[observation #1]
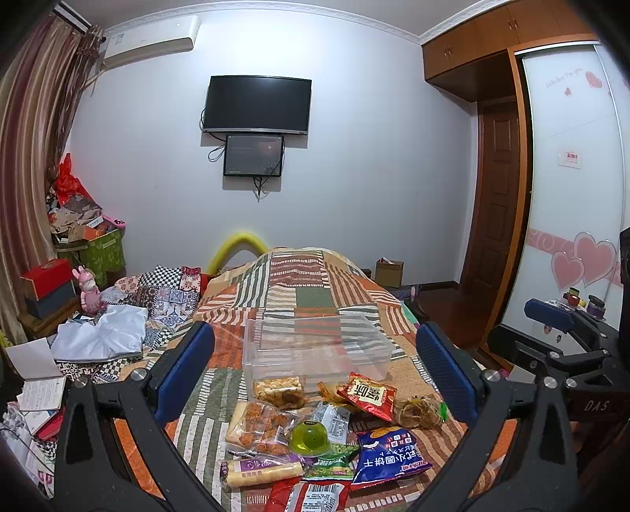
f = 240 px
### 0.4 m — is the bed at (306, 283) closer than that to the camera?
No.

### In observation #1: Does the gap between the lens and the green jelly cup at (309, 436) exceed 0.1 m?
Yes.

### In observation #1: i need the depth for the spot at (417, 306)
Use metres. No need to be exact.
Approximately 1.70 m.

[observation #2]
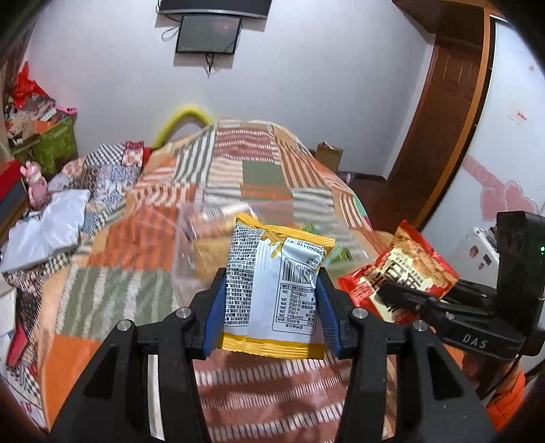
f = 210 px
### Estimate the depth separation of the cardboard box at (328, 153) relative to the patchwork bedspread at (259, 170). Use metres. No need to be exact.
Approximately 0.96 m.

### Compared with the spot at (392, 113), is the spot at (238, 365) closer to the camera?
Yes.

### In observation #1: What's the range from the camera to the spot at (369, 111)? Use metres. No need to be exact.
Approximately 1.65 m.

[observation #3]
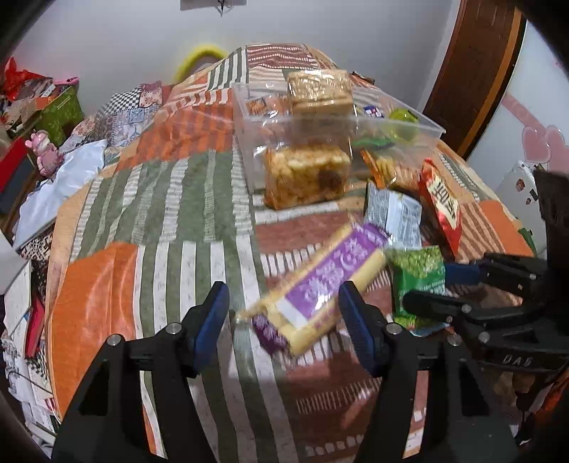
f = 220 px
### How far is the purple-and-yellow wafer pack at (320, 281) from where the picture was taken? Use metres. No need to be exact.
Approximately 0.13 m.

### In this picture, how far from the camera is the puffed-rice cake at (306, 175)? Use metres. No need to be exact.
Approximately 0.18 m.

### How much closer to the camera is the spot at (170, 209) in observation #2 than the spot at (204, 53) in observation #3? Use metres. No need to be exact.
0.64 m.

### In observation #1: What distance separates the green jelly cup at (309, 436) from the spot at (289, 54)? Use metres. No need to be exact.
Approximately 2.09 m.

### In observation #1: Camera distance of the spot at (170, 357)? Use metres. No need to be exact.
Approximately 0.08 m.

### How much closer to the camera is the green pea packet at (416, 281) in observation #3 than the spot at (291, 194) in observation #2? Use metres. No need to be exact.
0.35 m.

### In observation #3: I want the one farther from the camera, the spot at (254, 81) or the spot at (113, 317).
The spot at (254, 81).

